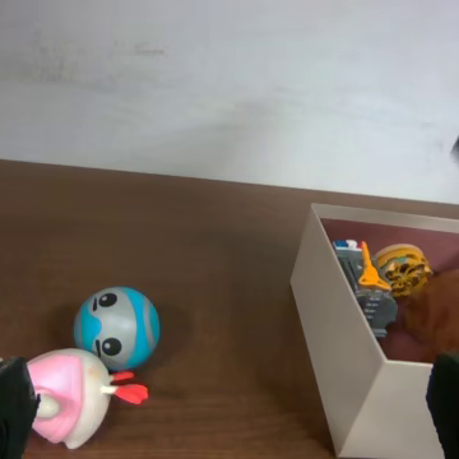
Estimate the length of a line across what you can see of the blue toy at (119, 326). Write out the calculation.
True size ~ 5.5 cm
Endpoints: (85, 302), (152, 349)
Size in pixels = sqrt((152 - 85)**2 + (349 - 302)**2) = 82 px
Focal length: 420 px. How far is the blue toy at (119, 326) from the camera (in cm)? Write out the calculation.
Distance = focal length * true size / size in pixels = 420 * 5.5 / 82 = 28.2 cm
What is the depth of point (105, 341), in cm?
26.9
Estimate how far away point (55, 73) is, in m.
0.54
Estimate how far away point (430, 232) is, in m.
0.40
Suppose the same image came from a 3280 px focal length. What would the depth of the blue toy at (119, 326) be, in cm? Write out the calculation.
Distance = focal length * true size / size in pixels = 3280 * 5.5 / 82 = 220.0 cm
